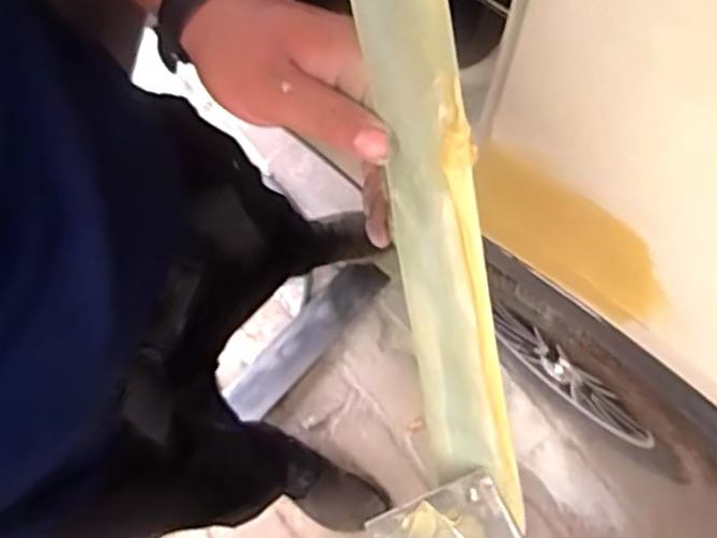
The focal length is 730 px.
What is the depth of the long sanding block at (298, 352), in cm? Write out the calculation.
Edges: (373, 264), (237, 415)
Physical span ~ 40.2 cm
Apparent span = sqrt((373 - 237)**2 + (415 - 264)**2) = 203 px
Depth = focal length * physical span / apparent span = 730 * 40.2 / 203 = 144.6 cm
